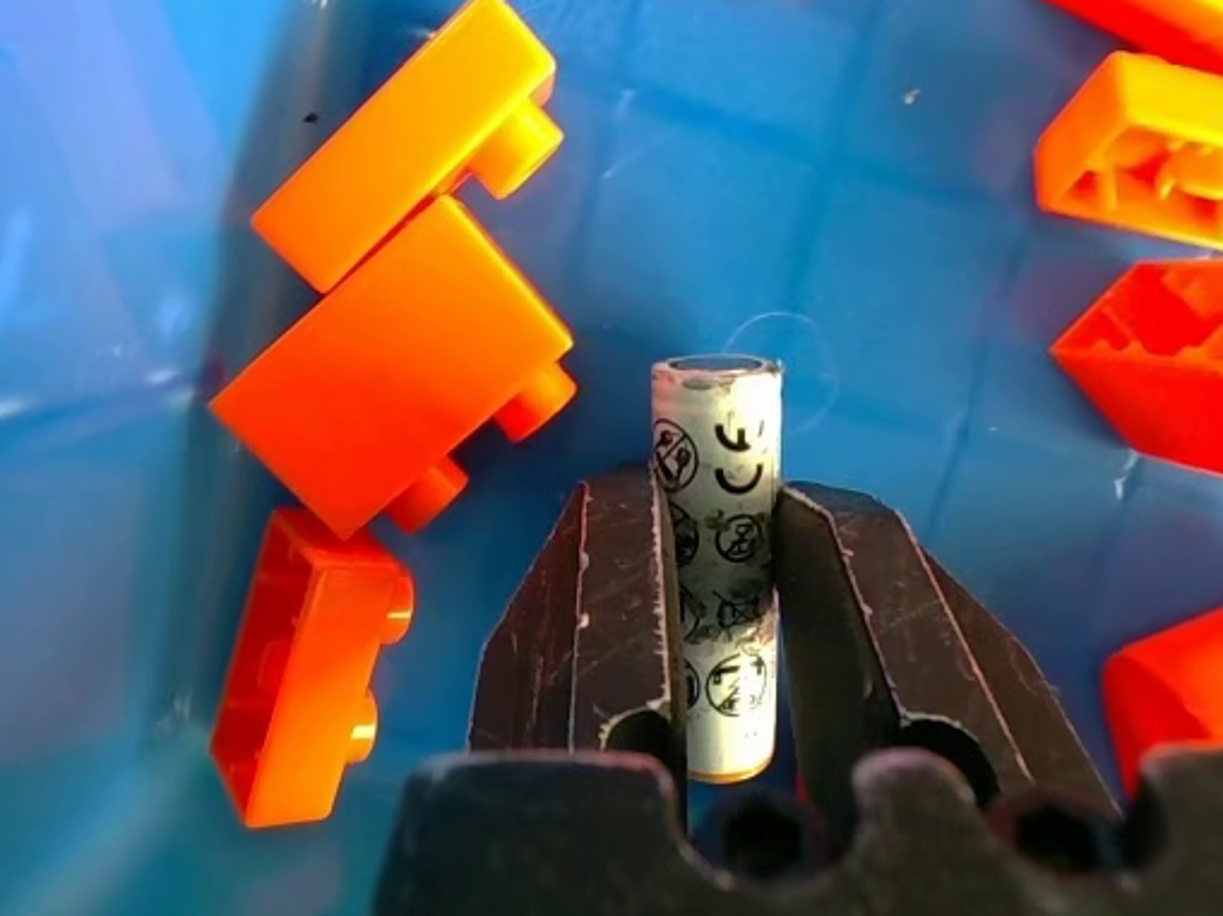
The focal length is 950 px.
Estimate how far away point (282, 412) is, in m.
0.10
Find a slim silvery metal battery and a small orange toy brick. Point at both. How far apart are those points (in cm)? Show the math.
Slim silvery metal battery: at (717, 405), depth ≈ 10.9 cm
Small orange toy brick: at (332, 597), depth ≈ 10.4 cm
Difference in the image plane ≈ 4.8 cm
Depth difference = 10.9 − 10.4 = 0.5 cm
Total distance = √(difference in the image plane² + depth difference²) = √(4.8² + 0.5²) = 4.8 cm
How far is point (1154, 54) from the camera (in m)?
0.12
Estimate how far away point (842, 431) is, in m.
0.12
